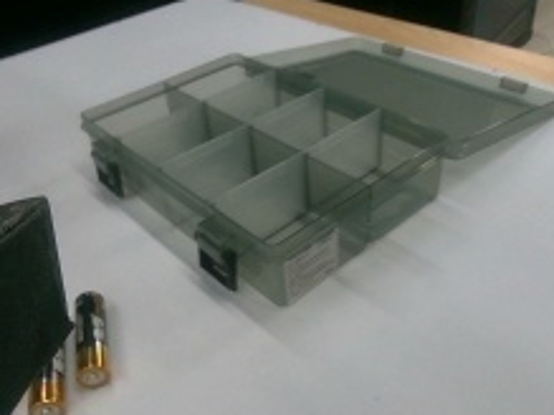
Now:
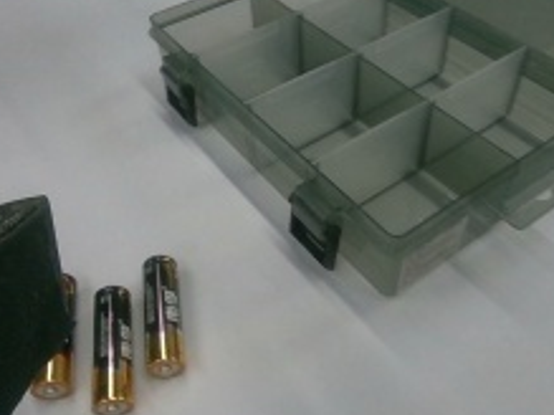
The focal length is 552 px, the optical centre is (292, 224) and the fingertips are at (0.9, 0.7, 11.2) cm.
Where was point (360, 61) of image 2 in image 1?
[252, 131]
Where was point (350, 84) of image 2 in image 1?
[247, 151]
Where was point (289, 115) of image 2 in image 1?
[198, 177]
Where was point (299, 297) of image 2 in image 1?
[208, 315]
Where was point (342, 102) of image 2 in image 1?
[242, 165]
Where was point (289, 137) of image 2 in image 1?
[194, 189]
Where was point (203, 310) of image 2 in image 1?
[126, 333]
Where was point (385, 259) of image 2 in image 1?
[270, 269]
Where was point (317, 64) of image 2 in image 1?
[216, 135]
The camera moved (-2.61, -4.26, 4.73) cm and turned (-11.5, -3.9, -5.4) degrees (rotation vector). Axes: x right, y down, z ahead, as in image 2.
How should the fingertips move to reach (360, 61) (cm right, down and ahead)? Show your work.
Match in image 1: (252, 131)
Lens distortion: small
Corrected for the turn = (252, 131) rotated by (11.5, 3.9, 5.4) degrees = (303, 10)
Shift in x = 303 − 360 = -57 px
Pixels from centre = 303 − 292 = 11 px
Depth = (focal length × move right − pixels from centre × move ahead) ÷ shift = (552 × (-2.61) − 11 × 4.73) ÷ (-57) = (-1440.72 − 52.03) ÷ (-57) = -1492.75 ÷ (-57) = 26.2 cm
Right of the camera = (x − centre x) × depth ÷ focal length = (360 − 292) × 26.2 ÷ 552 = 3.2 cm
Down from the camera = (y − centre y) × depth ÷ focal length = (61 − 224) × 26.2 ÷ 552 = -7.7 cm
From the fingertips = (right, down, depth) − fingertips = (3.2, -7.7, 26.2) − (0.9, 0.7, 11.2) = (2.3, -8.4, 15.0) cm
Between the fingers? no
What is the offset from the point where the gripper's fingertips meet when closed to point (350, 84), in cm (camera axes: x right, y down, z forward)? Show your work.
Match in image 1: (247, 151)
Lens distortion: small
Corrected for the turn = (247, 151) rotated by (11.5, 3.9, 5.4) degrees = (296, 32)
Shift in x = 296 − 350 = -54 px
Pixels from centre = 296 − 292 = 4 px
Depth = (focal length × move right − pixels from centre × move ahead) ÷ shift = (552 × (-2.61) − 4 × 4.73) ÷ (-54) = (-1440.72 − 18.92) ÷ (-54) = -1459.64 ÷ (-54) = 27.0 cm
Right of the camera = (x − centre x) × depth ÷ focal length = (350 − 292) × 27.0 ÷ 552 = 2.8 cm
Down from the camera = (y − centre y) × depth ÷ focal length = (84 − 224) × 27.0 ÷ 552 = -6.8 cm
From the fingertips = (right, down, depth) − fingertips = (2.8, -6.8, 27.0) − (0.9, 0.7, 11.2) = (1.9, -7.5, 15.8) cm
Between the fingers? no
